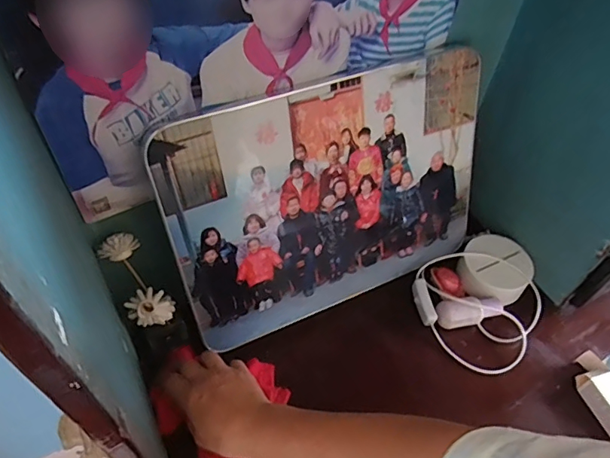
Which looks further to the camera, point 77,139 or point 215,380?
point 215,380

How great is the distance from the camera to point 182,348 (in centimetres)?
59.9

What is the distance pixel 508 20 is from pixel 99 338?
1.901 feet

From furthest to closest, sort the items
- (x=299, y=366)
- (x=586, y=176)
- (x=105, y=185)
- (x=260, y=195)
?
(x=299, y=366), (x=586, y=176), (x=260, y=195), (x=105, y=185)

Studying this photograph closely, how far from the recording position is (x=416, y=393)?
2.080ft

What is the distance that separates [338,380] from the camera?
0.707m

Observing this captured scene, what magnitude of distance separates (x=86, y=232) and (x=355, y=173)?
29.7cm

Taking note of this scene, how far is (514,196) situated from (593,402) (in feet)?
0.910

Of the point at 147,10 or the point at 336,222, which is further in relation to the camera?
the point at 336,222

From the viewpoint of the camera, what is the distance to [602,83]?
20.41 inches

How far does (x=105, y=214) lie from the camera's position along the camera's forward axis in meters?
0.501

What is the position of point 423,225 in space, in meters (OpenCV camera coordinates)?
(0.161, -0.005, 0.664)

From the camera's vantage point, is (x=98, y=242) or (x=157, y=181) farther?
(x=98, y=242)

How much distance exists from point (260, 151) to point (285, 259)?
14.2 centimetres

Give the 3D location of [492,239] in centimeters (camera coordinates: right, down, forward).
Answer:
(26.7, 1.5, 69.9)

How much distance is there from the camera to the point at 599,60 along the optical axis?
1.694 feet

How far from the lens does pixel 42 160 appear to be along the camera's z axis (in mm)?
416

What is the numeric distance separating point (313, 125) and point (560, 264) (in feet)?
1.273

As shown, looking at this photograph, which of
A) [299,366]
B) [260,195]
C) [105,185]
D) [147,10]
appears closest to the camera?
[147,10]

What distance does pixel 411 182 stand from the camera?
2.011ft

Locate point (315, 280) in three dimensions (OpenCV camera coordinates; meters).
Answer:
(0.014, 0.066, 0.623)

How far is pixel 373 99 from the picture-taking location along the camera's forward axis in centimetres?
53.1

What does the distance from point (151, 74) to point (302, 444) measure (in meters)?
0.338
